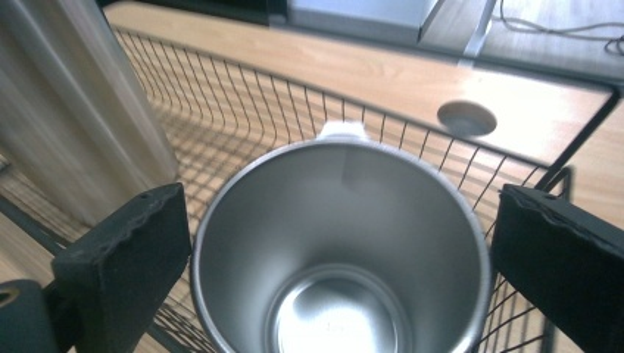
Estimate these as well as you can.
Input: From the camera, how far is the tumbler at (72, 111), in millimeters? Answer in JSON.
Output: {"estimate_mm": 173}
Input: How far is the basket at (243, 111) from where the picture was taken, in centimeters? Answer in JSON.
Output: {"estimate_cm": 30.9}
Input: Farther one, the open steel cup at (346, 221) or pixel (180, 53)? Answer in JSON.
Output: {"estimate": "pixel (180, 53)"}
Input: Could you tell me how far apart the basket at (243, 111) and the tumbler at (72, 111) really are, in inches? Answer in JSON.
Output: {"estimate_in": 6.0}
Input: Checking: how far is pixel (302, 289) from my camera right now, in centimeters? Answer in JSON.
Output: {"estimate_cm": 12.7}
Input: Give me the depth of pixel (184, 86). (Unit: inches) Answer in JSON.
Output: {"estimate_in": 13.4}
